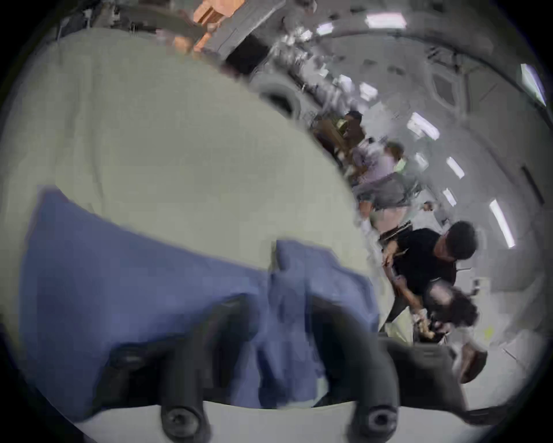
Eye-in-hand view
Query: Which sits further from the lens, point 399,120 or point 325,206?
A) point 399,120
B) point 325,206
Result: A)
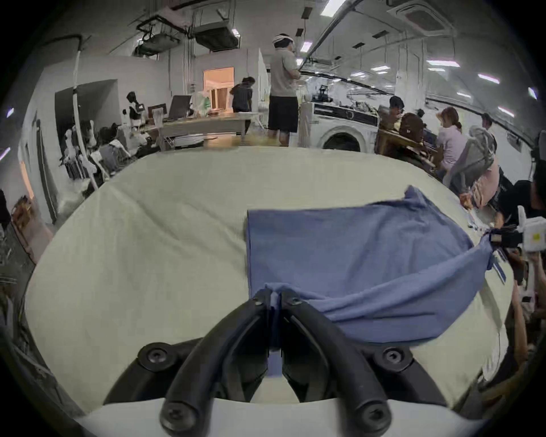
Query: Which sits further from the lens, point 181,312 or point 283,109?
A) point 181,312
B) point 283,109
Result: B)
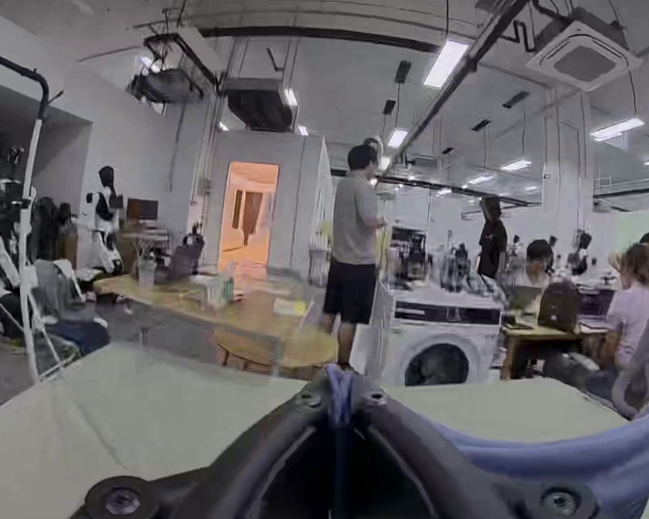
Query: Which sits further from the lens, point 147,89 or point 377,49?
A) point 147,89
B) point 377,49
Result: B)
